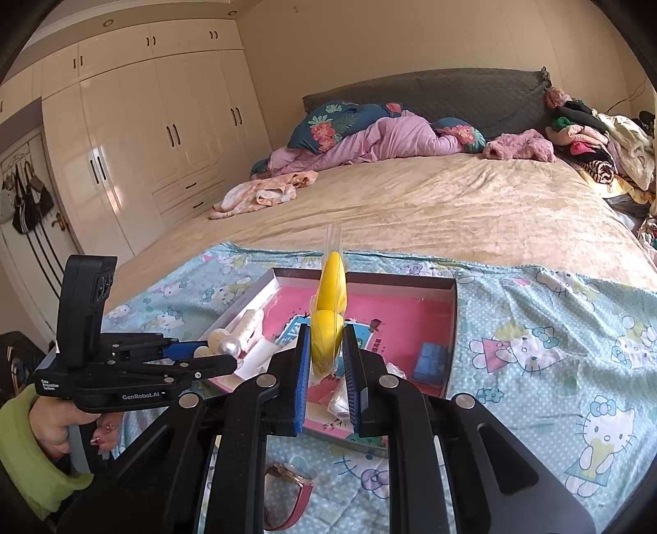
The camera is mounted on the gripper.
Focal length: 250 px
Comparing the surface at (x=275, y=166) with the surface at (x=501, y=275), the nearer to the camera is the surface at (x=501, y=275).
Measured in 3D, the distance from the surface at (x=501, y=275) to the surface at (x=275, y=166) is 132.6 centimetres.
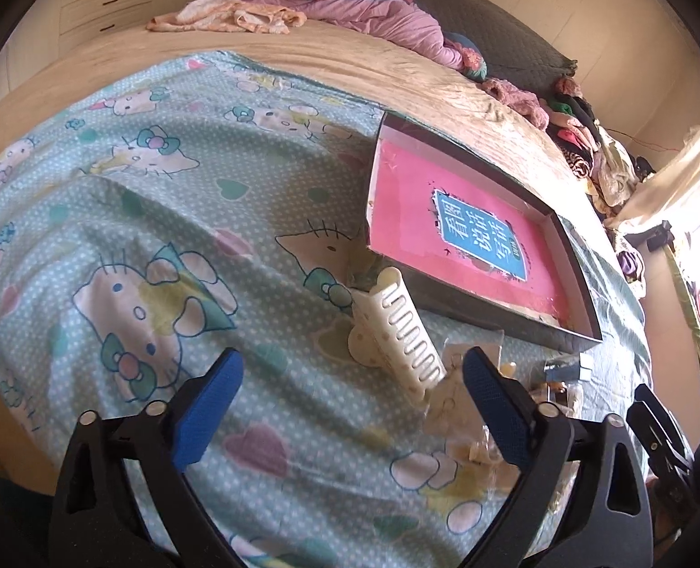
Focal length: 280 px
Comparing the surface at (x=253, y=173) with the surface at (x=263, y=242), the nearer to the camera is the surface at (x=263, y=242).
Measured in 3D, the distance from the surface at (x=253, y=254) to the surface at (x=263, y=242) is 1.3 centimetres.
